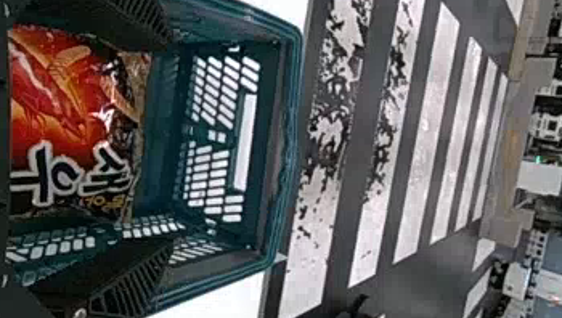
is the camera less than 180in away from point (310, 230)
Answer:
Yes
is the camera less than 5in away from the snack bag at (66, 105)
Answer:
No
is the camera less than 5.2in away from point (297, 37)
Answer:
No
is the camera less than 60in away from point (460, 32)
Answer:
No
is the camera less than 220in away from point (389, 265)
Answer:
Yes
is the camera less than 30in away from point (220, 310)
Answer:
Yes
